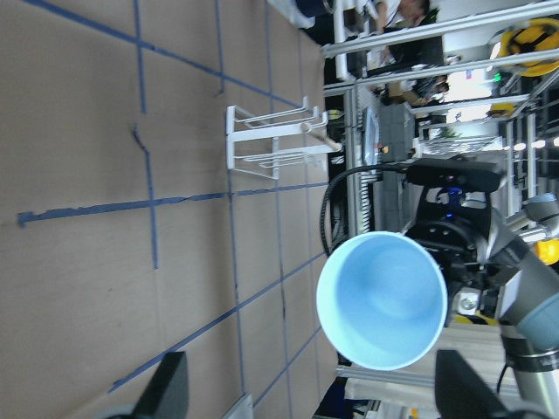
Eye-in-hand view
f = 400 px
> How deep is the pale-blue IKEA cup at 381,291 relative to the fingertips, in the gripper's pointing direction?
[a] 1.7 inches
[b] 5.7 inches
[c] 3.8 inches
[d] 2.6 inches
b
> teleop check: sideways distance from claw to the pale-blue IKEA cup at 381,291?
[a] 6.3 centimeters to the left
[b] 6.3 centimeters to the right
b
